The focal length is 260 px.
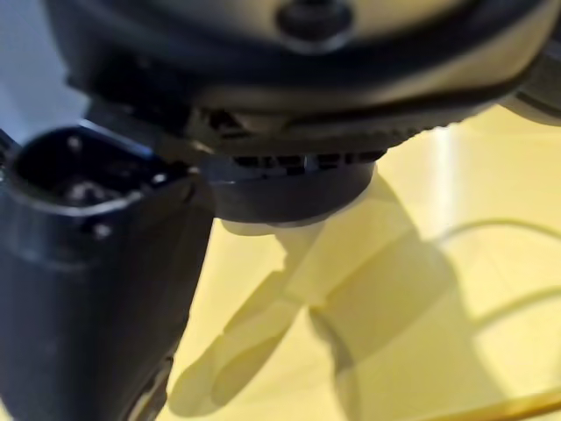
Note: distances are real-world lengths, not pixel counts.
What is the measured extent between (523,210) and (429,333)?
74 millimetres

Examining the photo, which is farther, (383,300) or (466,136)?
(466,136)

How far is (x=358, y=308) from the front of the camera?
0.12 metres

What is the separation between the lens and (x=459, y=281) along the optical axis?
11.1 centimetres

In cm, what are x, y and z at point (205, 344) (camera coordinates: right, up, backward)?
(-3.9, -6.1, -12.7)

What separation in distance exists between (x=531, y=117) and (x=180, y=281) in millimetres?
202

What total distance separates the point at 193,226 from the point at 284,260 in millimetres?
83

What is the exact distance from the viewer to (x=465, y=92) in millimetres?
52

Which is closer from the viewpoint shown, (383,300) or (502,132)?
(383,300)

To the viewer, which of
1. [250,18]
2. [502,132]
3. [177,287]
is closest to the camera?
[250,18]

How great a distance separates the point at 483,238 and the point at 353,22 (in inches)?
4.57

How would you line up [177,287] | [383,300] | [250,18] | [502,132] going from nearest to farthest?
[250,18] < [177,287] < [383,300] < [502,132]

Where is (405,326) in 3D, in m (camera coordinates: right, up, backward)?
(0.047, -0.044, -0.107)

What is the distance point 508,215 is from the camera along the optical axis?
0.399 ft

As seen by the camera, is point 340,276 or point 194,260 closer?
point 194,260

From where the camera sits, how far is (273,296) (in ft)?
0.43

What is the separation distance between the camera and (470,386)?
0.296 feet

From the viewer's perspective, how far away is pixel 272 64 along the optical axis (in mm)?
45

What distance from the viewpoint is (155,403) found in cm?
8.5

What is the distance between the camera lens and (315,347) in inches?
4.41

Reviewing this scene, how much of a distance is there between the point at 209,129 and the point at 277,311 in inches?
3.73

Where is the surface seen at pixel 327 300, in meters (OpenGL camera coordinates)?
(0.019, -0.039, -0.123)

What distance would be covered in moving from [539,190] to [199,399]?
0.593 feet
